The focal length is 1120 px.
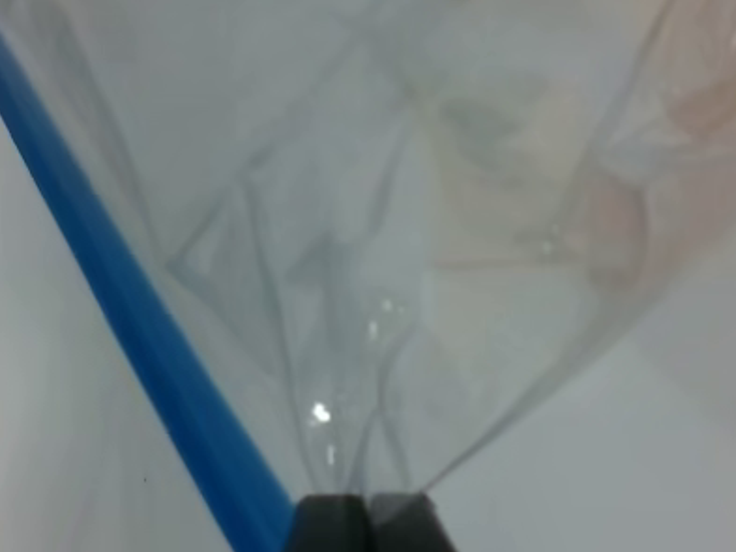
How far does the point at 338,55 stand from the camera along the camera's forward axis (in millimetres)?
362

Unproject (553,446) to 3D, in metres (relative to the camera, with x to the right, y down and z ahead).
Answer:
(0.047, 0.043, 0.286)

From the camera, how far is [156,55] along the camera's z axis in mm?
422

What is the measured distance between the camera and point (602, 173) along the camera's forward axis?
0.943 ft

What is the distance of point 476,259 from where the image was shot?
319mm

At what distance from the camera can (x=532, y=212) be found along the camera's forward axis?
30.5 cm

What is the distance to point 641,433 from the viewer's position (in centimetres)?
26.8

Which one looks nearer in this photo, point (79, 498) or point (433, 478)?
point (433, 478)

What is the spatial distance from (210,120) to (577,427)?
0.186 meters

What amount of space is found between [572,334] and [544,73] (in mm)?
70

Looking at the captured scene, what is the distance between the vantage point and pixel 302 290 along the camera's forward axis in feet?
1.182

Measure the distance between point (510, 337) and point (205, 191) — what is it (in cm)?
13.9

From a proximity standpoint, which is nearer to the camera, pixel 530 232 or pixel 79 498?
pixel 530 232

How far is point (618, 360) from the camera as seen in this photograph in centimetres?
27.6

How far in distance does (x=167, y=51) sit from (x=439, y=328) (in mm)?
165

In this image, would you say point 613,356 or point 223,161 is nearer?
point 613,356

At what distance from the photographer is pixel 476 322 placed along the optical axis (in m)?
0.317

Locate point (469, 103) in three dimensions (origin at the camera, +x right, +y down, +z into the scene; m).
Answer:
(0.029, -0.049, 0.322)

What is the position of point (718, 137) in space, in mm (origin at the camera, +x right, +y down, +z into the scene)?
(80, -32, 264)

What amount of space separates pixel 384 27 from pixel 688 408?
154 mm

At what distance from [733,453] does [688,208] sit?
5.7 centimetres
